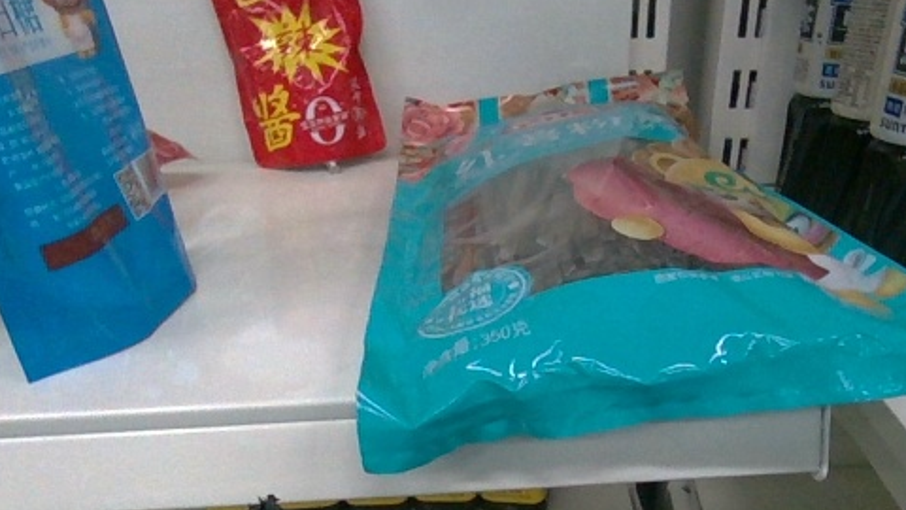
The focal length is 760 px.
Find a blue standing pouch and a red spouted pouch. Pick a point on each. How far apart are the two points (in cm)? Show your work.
Blue standing pouch: pixel (36, 119), depth ≈ 26.0 cm
Red spouted pouch: pixel (291, 46), depth ≈ 49.9 cm
Difference in the image plane ≈ 12.8 cm
Depth difference = 49.9 - 26.0 = 23.9 cm
Straight-line distance = √(difference in the image plane² + depth difference²) = √(12.8² + 23.9²) = 27.1 cm
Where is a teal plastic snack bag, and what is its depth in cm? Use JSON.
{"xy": [659, 271], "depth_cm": 25.8}
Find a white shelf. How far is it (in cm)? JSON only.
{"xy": [246, 405], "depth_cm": 26.3}
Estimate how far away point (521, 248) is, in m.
0.299
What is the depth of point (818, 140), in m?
0.496
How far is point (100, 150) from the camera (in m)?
0.298
